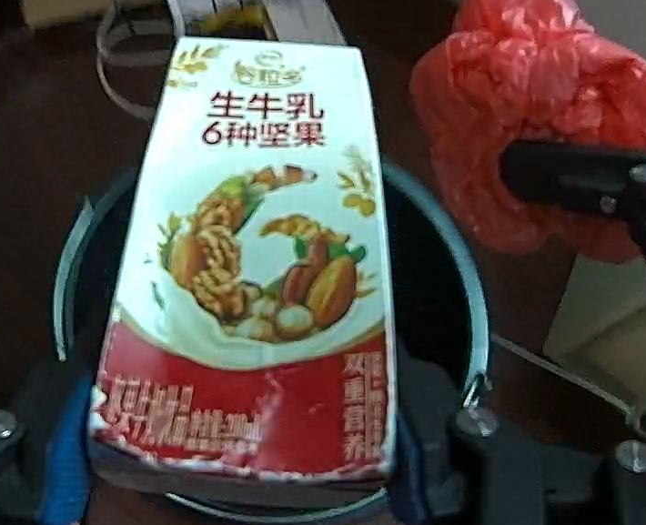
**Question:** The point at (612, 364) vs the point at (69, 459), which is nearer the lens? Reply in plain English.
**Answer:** The point at (69, 459) is the nearer one.

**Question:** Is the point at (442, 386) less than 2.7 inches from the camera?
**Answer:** no

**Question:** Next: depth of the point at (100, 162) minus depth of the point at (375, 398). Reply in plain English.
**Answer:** Just about 19.0 inches.

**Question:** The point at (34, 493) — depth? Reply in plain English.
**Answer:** I'd say 2.6 inches.

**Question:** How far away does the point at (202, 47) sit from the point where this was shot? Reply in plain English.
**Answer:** Roughly 5.3 inches from the viewpoint.

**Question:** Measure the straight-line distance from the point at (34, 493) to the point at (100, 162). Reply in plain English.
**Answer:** I get 22.3 inches.

